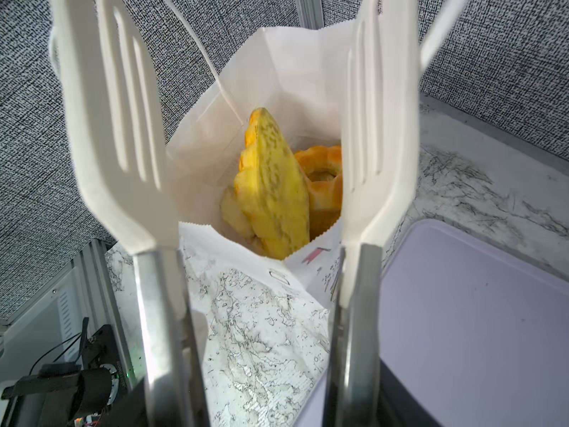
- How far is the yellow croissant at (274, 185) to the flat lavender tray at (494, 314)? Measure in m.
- I get 0.315m.
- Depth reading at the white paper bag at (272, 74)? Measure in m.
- 0.261m.
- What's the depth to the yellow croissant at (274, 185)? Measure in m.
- That's 0.216m.
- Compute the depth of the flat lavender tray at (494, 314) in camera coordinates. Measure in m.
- I'd say 0.313m.
